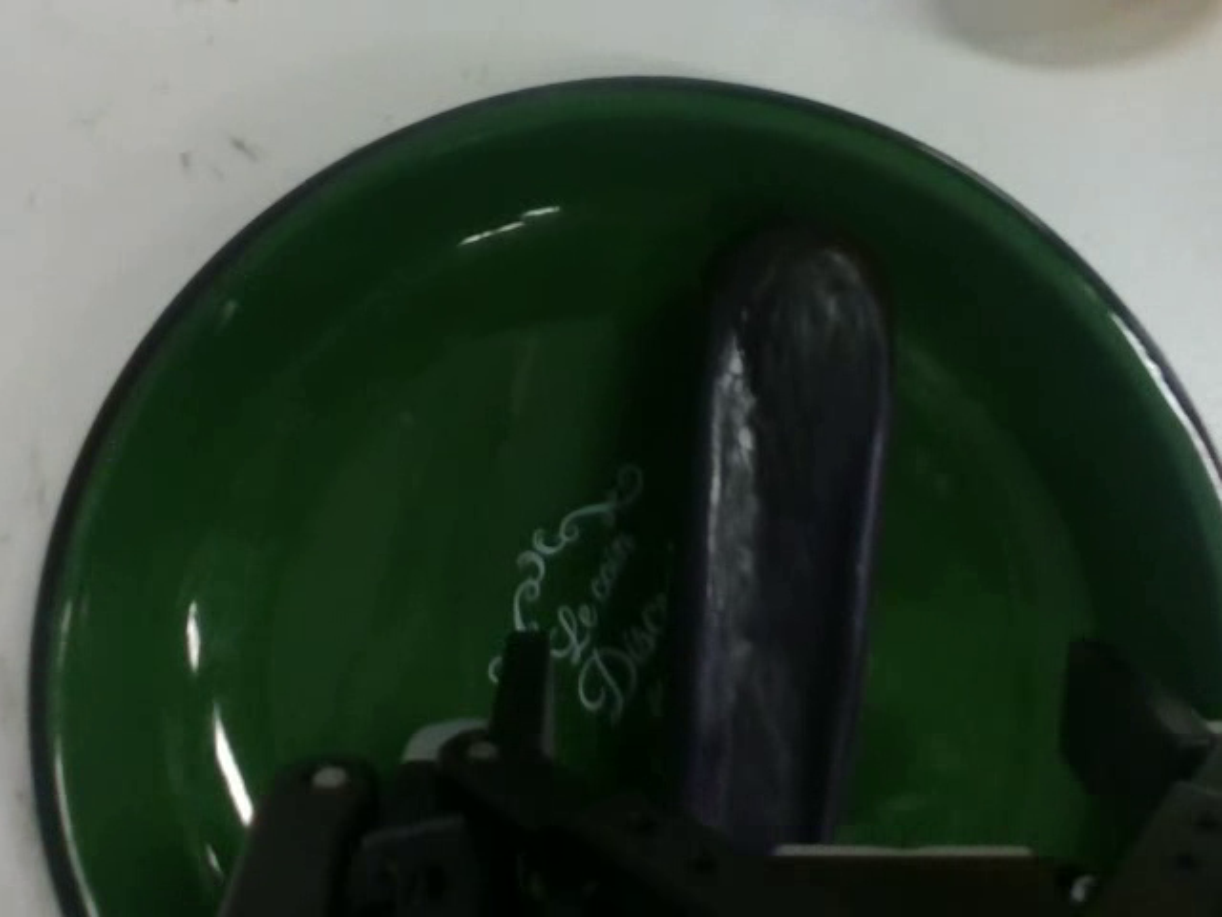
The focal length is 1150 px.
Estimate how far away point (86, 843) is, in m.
0.21
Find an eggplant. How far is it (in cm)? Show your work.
Pixel: (795, 386)
Edges: (691, 529), (873, 548)
Size in the image = √((873 − 691)² + (548 − 529)²) = 183 px
True size ≈ 3.2 cm
Depth = focal length × true size / size in the image = 1150 × 3.2 / 183 = 20.1 cm
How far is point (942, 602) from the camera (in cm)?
23.6
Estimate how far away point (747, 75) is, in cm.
26.2
